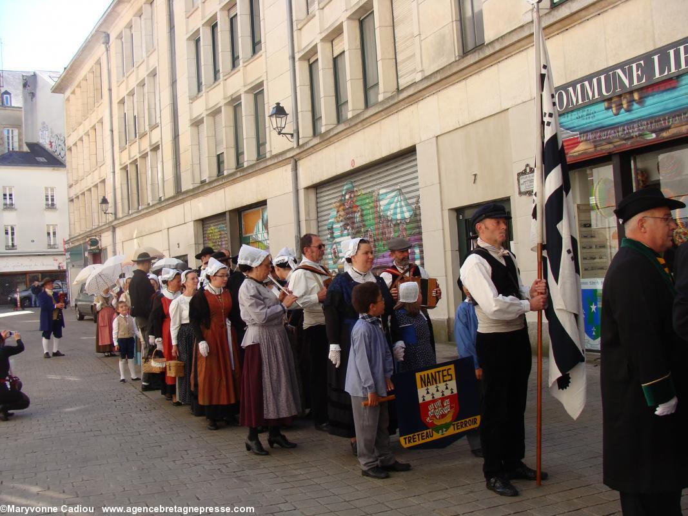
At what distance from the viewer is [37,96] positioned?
64875mm

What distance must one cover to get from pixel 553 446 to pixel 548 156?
2628 mm

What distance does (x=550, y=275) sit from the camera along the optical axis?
4875 mm

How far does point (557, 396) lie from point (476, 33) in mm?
9342

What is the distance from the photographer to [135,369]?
1226cm

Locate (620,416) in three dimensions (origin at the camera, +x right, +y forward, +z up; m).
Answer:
(1.46, 3.50, -0.83)

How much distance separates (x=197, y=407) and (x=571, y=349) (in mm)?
4911

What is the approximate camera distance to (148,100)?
99.5ft

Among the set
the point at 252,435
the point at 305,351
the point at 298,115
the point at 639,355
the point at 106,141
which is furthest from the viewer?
the point at 106,141

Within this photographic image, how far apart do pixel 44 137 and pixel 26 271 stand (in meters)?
14.1

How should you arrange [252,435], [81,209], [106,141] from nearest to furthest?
[252,435], [106,141], [81,209]

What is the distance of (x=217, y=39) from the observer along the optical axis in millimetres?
23797

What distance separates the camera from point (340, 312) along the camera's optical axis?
19.2ft

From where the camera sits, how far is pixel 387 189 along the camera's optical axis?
1523cm

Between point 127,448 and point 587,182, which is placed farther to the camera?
point 587,182

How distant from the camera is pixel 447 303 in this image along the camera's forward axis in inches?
512

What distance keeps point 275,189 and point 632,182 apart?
1233cm

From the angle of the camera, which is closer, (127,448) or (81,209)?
(127,448)

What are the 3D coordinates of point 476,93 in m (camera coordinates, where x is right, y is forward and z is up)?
(2.38, 11.95, 2.96)

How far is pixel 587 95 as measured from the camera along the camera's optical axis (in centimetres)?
979

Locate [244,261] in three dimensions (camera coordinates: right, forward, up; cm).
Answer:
(-97, 643, -3)

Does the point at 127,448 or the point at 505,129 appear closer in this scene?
the point at 127,448

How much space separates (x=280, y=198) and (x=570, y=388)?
621 inches
